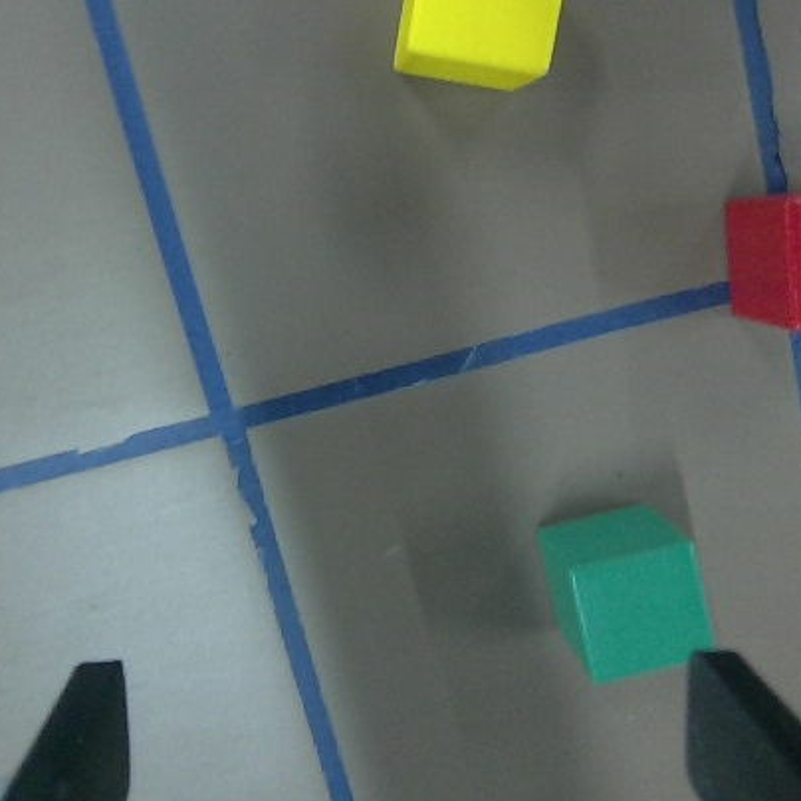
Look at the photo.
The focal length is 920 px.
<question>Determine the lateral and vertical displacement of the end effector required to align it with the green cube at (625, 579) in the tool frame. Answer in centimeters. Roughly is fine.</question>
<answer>You'd move 10 centimetres right and 5 centimetres down.</answer>
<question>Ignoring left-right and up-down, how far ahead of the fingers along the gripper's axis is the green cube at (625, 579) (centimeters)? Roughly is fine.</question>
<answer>I'd say 18 centimetres.</answer>
